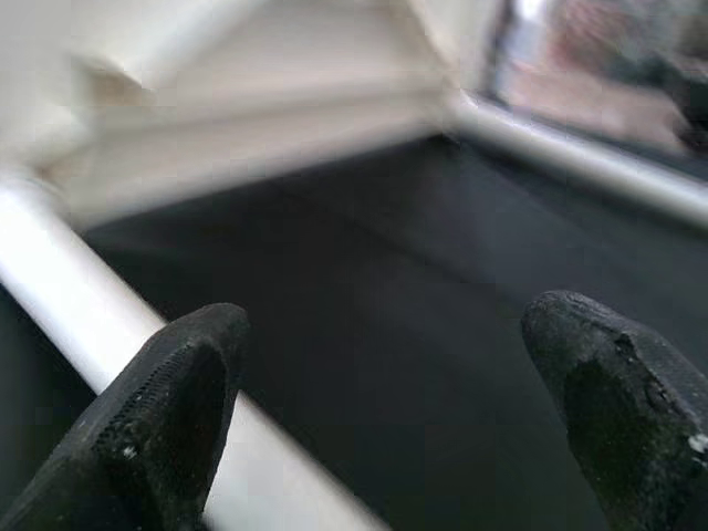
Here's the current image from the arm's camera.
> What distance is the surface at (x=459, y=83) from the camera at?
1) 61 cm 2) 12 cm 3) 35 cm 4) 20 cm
1
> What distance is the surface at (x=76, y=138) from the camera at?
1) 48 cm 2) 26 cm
2
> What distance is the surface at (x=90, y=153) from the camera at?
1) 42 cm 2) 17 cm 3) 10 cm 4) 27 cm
4
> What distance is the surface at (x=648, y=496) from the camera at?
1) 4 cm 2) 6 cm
2
